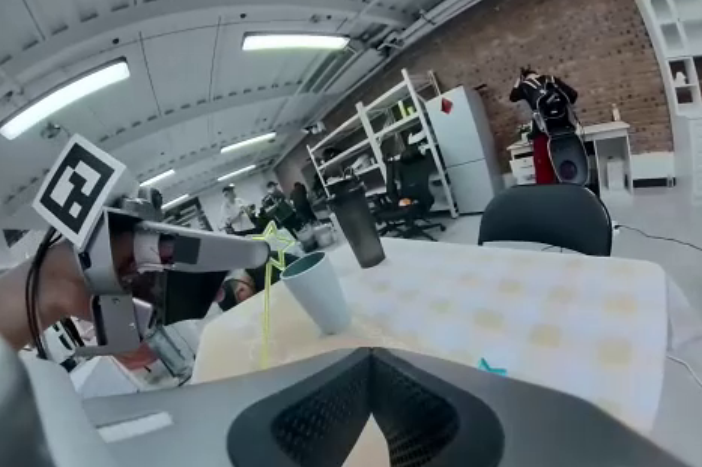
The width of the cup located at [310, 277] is 62 millimetres.
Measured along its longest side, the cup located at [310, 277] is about 135 millimetres.
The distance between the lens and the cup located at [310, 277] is 305 millimetres.
